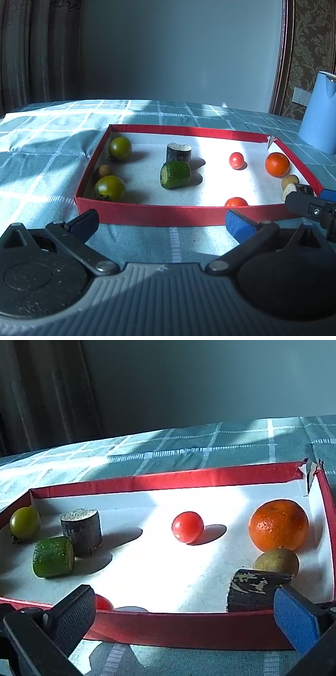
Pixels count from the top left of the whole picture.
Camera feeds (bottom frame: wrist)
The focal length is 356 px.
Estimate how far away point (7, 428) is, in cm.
104.5
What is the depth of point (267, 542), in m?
0.24
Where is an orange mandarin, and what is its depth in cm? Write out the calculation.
Position in the image: (278, 524)
Edges: (248, 525), (308, 525)
Size in pixels = 308 - 248 = 60 px
True size ≈ 4.4 cm
Depth = focal length × true size / size in pixels = 356 × 4.4 / 60 = 26.1 cm
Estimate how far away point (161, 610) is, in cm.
22.9
